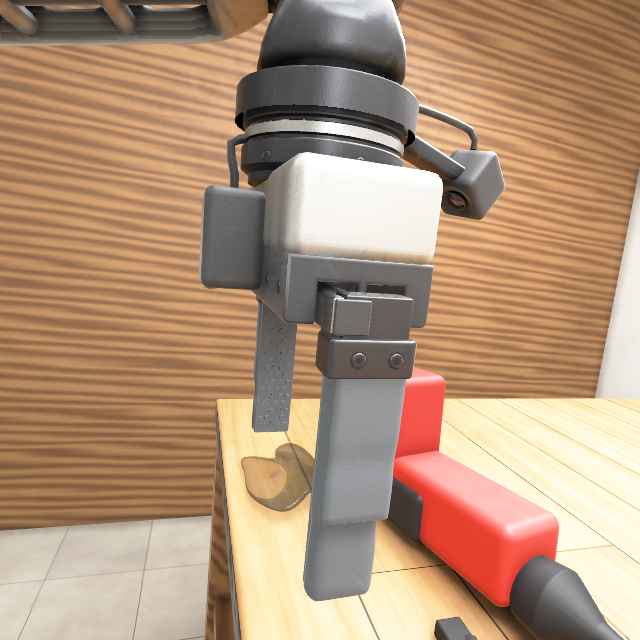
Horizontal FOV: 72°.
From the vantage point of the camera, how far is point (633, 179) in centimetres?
208.7

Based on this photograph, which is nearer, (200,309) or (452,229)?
(200,309)

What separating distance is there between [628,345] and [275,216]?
246.6 centimetres

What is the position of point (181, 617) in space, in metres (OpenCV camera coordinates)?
(-0.415, 0.892, 1.313)

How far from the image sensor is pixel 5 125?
1.41 m

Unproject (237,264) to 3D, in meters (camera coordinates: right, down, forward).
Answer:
(-0.029, -0.020, 0.157)

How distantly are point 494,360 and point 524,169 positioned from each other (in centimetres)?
86.5

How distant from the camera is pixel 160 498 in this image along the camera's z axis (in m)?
1.75

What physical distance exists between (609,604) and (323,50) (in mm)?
635

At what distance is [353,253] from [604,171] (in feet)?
7.92

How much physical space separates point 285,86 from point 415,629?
500 millimetres

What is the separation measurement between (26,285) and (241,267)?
166.2 centimetres

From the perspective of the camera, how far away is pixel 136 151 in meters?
1.52

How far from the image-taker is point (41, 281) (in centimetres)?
150.9

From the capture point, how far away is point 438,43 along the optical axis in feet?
5.68

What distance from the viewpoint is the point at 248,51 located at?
1.56 m

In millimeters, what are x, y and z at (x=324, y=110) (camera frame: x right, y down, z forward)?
(1, -67, 141)

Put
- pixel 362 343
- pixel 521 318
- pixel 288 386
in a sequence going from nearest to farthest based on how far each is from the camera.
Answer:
pixel 362 343 < pixel 288 386 < pixel 521 318

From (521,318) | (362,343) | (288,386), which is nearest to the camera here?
(362,343)

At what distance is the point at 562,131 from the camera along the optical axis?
1.94m

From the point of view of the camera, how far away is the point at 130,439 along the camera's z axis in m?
1.68

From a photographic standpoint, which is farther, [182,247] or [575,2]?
[575,2]

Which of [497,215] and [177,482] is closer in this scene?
[177,482]
